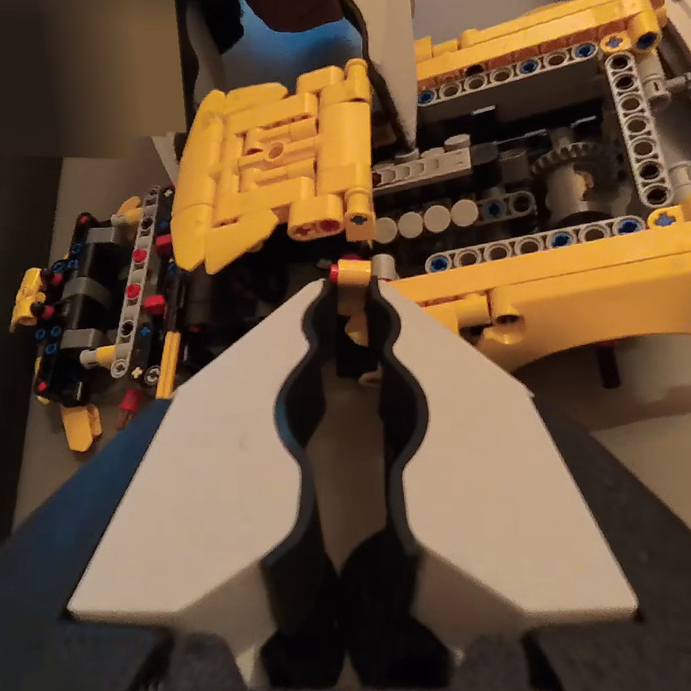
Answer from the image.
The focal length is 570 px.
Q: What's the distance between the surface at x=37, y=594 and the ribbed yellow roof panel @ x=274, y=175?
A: 0.121 m.
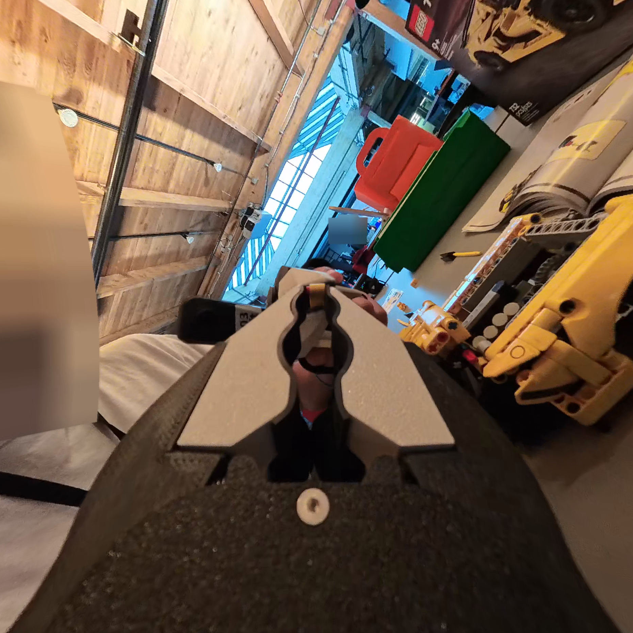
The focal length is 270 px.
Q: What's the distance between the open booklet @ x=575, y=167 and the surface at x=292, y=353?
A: 0.240 m.
